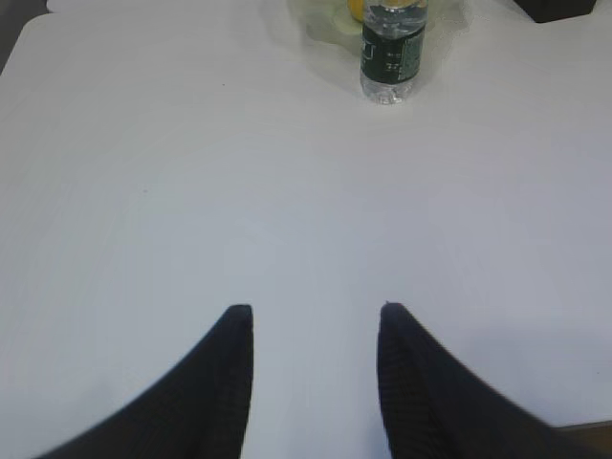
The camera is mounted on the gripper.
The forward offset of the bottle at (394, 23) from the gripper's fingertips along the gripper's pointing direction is 35.9 cm.
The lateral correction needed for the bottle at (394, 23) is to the right.
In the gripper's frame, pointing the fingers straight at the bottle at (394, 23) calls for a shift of 7.4 cm to the right and 8.0 cm up.
